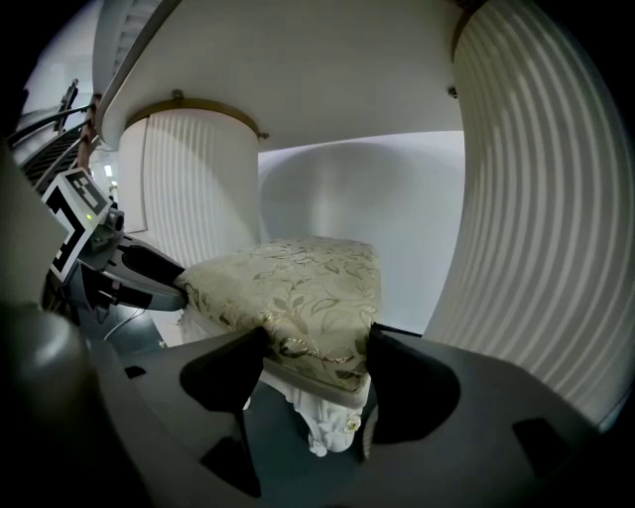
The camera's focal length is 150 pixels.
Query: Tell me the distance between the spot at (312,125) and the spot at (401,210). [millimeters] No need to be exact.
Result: 346 millimeters.
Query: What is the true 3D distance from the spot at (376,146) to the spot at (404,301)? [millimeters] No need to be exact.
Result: 516 millimeters.
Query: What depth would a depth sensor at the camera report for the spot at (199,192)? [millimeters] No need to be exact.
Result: 226 millimeters.
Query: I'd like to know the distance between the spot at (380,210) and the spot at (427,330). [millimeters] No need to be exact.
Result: 362 millimeters.
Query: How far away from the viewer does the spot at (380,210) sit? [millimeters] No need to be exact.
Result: 435 millimeters.
